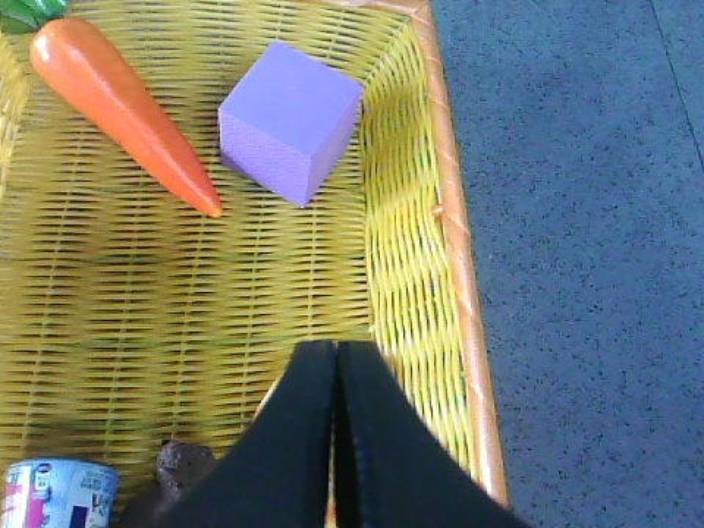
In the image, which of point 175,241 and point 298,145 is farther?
point 175,241

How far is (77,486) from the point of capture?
1.026 ft

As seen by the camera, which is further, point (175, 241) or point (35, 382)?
point (175, 241)

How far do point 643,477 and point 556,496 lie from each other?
0.175 ft

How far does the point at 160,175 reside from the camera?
0.41 meters

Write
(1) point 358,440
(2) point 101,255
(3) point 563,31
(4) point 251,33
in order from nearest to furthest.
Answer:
1. (1) point 358,440
2. (2) point 101,255
3. (4) point 251,33
4. (3) point 563,31

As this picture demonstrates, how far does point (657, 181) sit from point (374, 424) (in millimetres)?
474

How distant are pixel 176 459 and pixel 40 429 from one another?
78 millimetres

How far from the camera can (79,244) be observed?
15.88 inches

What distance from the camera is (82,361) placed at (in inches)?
14.87

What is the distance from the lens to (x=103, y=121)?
401 mm

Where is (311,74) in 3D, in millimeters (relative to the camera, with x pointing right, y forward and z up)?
(-23, 403, 108)

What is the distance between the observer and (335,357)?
0.346ft

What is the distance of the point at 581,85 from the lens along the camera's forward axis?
0.53 metres

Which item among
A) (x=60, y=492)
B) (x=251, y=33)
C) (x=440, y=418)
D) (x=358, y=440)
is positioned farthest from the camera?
(x=251, y=33)

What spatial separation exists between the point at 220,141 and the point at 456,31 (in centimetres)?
21.6

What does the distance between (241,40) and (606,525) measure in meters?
0.35

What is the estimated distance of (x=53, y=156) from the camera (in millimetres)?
421

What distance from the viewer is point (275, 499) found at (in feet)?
0.23

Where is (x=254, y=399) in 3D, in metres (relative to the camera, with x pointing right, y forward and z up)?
(-0.051, 0.384, -0.071)

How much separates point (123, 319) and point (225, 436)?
84mm

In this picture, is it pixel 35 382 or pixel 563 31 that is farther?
pixel 563 31

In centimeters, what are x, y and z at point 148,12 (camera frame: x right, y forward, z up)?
(-12.1, 42.1, 15.0)
